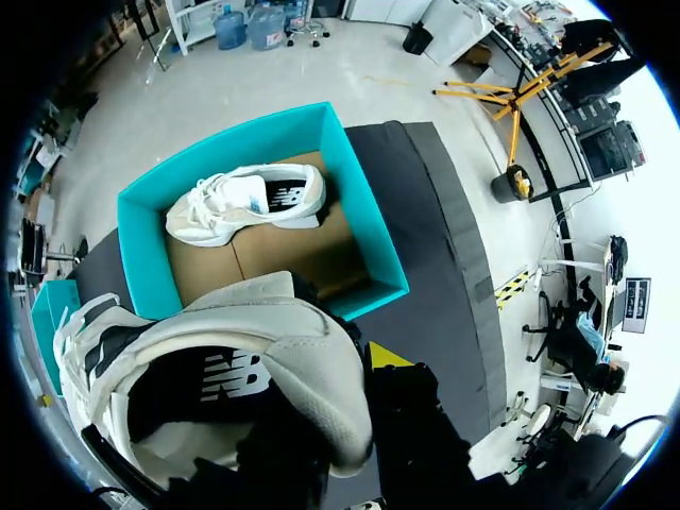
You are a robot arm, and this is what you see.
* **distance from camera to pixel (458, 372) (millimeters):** 451
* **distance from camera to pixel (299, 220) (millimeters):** 352
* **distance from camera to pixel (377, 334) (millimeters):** 410
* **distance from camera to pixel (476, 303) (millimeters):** 469
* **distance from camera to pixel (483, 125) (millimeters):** 1493
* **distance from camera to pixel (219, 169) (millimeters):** 303
